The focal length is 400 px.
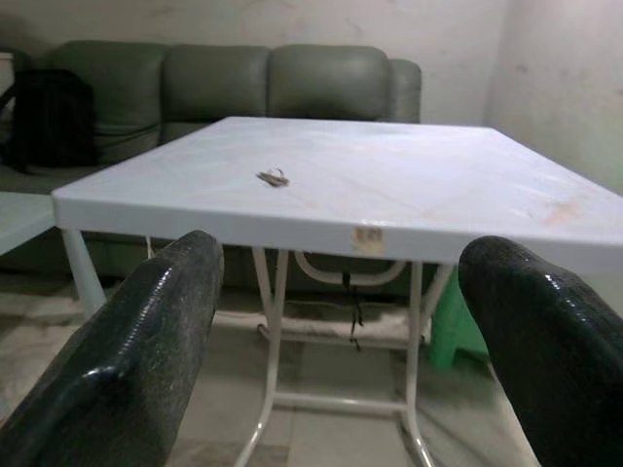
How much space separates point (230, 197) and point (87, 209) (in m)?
0.173

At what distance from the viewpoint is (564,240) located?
1.397 ft

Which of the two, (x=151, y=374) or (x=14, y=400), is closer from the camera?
(x=151, y=374)

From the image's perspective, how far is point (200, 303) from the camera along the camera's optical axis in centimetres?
8.3

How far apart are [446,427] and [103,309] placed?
112.2 cm

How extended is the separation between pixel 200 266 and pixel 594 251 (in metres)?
0.472

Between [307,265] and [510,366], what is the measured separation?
854 millimetres

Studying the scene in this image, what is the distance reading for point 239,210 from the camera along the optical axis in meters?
0.457

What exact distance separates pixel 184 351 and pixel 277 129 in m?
0.905

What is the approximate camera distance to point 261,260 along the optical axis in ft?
2.715

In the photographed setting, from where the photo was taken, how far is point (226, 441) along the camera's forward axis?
95.3 centimetres

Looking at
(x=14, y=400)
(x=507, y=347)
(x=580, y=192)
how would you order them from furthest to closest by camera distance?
1. (x=14, y=400)
2. (x=580, y=192)
3. (x=507, y=347)

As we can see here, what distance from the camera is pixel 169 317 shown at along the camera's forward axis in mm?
67

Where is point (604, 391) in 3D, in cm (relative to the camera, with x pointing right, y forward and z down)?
(4.3, 5.8, 2.4)

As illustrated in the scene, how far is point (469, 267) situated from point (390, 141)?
79.4 cm

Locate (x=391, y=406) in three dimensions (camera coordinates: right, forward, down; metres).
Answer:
(0.184, 0.916, 0.411)

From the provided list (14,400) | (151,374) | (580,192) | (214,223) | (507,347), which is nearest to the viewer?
(151,374)

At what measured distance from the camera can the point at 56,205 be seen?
0.480 meters

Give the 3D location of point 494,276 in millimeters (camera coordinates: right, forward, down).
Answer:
(40, 86, 10)

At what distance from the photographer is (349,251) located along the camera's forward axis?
17.61 inches

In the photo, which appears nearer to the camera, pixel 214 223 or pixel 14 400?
pixel 214 223

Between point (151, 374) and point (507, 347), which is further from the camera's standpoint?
point (507, 347)

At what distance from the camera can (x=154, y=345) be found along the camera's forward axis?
61 millimetres
